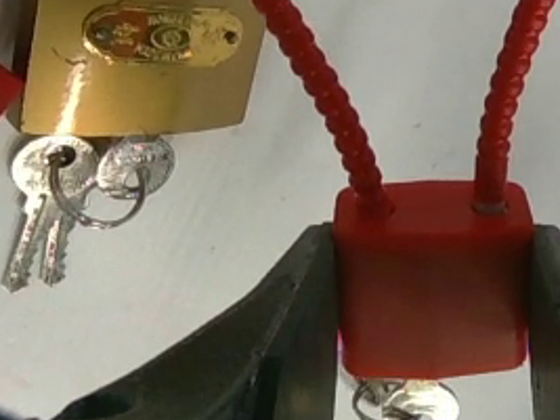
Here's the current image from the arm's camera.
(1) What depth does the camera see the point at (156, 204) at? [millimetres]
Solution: Somewhere near 228 millimetres.
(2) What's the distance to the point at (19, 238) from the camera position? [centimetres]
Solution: It's roughly 21 centimetres from the lens.
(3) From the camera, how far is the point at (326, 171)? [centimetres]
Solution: I'd say 26 centimetres.
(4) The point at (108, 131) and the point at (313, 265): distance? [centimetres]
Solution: 8 centimetres
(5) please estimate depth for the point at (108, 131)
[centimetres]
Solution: Its depth is about 19 centimetres.
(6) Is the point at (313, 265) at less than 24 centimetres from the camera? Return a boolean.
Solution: True
